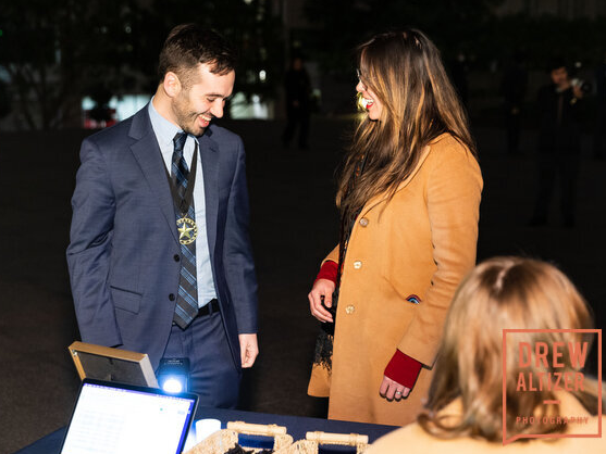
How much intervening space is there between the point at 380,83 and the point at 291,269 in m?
6.02

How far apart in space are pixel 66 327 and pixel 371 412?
4332 millimetres

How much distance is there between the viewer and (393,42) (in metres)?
2.92

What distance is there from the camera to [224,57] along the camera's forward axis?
10.5 ft

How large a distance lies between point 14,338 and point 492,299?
5.66 metres

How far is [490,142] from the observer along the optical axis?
22591 mm

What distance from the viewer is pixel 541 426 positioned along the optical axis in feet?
5.55

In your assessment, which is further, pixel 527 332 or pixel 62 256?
pixel 62 256

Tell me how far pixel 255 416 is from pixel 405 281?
0.68 meters

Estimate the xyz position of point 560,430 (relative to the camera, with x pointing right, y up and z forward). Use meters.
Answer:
(0.50, -0.40, 1.70)

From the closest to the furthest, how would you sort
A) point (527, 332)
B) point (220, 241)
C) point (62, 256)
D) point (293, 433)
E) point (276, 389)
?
point (527, 332), point (293, 433), point (220, 241), point (276, 389), point (62, 256)

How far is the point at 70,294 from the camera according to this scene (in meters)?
7.92

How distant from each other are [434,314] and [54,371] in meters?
3.83

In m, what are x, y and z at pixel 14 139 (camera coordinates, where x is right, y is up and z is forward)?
(-7.32, 2.22, 22.19)

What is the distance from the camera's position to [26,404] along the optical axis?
5.37 m

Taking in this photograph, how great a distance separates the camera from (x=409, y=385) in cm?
292

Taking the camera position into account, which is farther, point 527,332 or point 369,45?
point 369,45

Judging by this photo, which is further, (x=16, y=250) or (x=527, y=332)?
(x=16, y=250)

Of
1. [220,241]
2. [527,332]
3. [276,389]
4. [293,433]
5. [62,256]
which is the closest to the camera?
[527,332]

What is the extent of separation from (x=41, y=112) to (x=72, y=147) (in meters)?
11.8

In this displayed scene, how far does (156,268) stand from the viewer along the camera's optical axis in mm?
3214

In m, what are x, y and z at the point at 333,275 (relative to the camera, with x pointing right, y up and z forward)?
(0.12, -0.19, 3.34)

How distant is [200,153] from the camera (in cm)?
337
